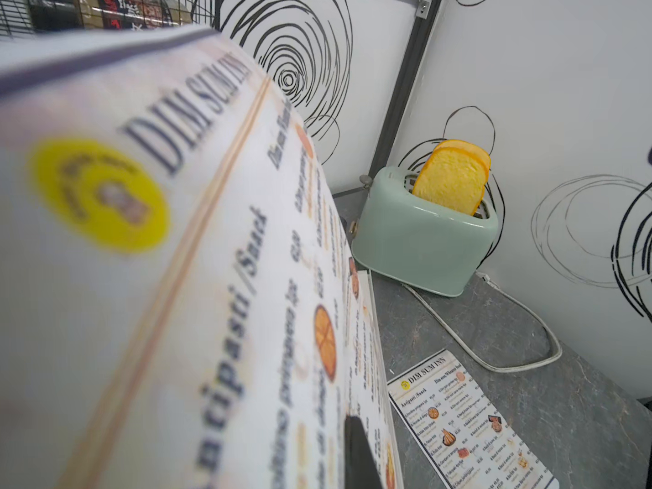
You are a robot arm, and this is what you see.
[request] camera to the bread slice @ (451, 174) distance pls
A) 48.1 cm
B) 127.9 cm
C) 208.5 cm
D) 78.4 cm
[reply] A
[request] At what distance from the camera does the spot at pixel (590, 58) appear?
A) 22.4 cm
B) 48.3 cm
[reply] B
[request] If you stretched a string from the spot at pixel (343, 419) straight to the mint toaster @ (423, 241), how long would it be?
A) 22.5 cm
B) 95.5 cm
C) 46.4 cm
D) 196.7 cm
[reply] C
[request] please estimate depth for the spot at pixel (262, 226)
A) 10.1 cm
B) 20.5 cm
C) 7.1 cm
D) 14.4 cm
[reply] C
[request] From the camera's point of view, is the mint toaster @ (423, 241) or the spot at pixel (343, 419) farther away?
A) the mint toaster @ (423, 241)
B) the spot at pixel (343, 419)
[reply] A
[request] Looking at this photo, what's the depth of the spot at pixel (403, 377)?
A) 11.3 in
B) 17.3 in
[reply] B
